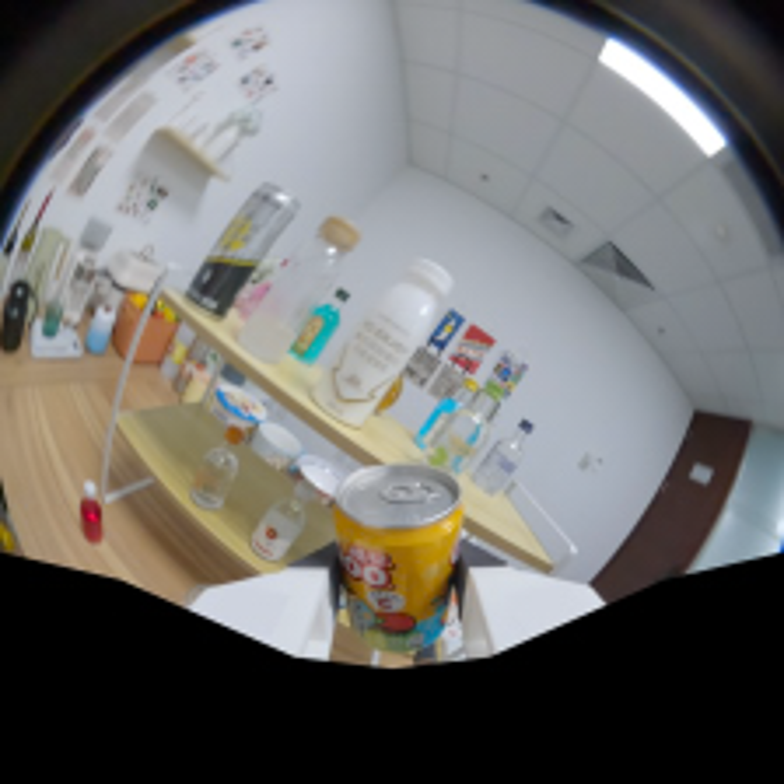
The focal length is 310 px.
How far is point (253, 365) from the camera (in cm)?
22.5
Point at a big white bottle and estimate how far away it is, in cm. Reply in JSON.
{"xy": [390, 341], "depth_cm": 23.0}
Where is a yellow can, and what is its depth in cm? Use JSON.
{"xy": [400, 558], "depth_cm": 8.8}
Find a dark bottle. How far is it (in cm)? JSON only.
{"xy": [243, 250], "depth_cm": 24.0}
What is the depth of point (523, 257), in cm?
195.6
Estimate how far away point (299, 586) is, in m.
0.08
